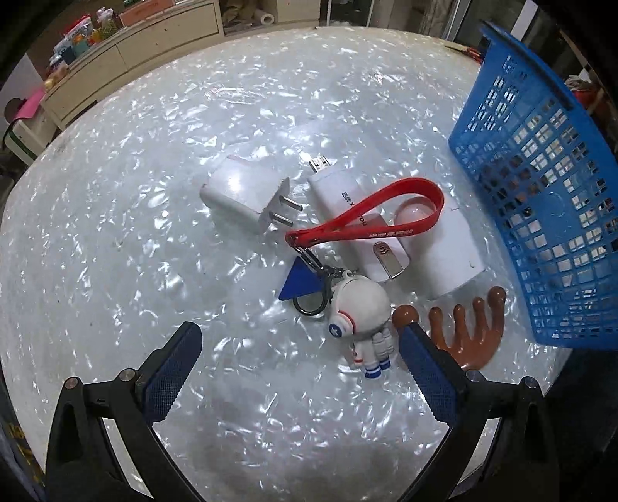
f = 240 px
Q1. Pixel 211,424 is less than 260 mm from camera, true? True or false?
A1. true

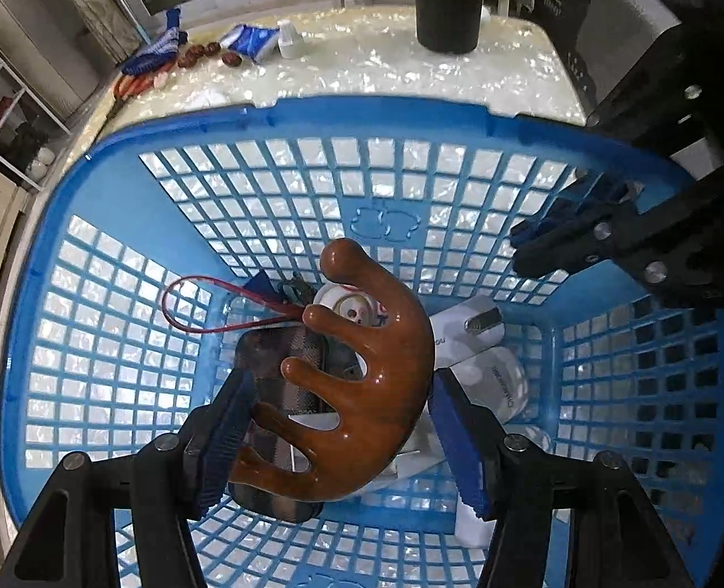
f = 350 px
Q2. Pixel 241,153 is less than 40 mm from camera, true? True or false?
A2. false

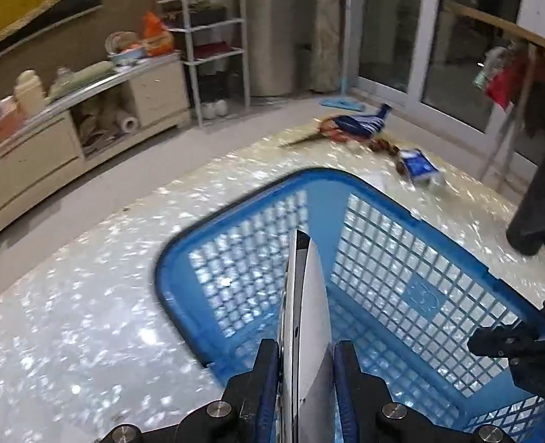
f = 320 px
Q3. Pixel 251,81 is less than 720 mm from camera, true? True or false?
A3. false

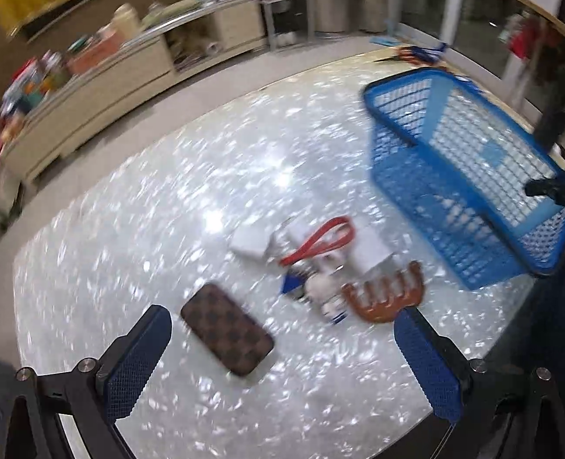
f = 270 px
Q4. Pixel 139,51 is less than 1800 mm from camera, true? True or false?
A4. true

